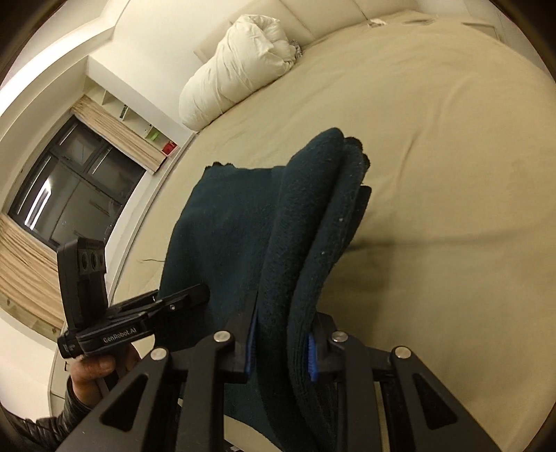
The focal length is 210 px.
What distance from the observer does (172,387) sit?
0.058 metres

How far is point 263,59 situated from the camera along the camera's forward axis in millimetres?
825

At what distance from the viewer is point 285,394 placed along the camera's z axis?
0.286 feet

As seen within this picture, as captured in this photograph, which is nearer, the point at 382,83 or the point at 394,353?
the point at 394,353

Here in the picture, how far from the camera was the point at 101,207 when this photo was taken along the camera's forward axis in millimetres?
2165

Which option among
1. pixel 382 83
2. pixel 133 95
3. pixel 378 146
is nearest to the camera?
pixel 378 146

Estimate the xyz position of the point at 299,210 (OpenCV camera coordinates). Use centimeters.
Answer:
(0.9, -1.3, 9.2)

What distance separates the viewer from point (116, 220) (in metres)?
2.295

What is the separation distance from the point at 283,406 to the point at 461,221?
0.675 feet

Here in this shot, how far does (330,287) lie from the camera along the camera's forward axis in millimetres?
206

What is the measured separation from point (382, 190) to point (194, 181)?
27.26 inches

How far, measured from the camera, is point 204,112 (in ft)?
3.929

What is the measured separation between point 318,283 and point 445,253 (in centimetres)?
14.2

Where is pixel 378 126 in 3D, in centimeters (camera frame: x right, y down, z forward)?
(15.7, -18.1, 27.4)

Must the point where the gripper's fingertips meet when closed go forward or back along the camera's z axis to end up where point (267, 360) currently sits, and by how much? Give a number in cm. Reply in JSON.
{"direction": "back", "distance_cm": 4.0}

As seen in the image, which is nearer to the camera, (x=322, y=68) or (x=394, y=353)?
(x=394, y=353)

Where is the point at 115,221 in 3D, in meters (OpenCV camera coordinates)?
(-2.234, -0.268, 2.294)

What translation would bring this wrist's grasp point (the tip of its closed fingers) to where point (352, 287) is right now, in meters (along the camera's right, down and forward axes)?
(0.068, 0.008, 0.062)

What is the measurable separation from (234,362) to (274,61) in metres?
1.282

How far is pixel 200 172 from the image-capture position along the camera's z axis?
75.2 centimetres

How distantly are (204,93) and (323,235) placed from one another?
1.453 metres

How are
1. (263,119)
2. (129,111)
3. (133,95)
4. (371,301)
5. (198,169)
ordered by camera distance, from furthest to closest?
1. (129,111)
2. (133,95)
3. (198,169)
4. (263,119)
5. (371,301)

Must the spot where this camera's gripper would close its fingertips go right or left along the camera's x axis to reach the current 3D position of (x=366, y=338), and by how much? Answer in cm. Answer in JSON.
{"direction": "right", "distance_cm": 7.4}

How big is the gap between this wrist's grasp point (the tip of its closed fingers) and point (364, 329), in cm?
9.0

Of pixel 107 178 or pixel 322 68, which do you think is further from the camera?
pixel 107 178

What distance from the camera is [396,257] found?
0.176m
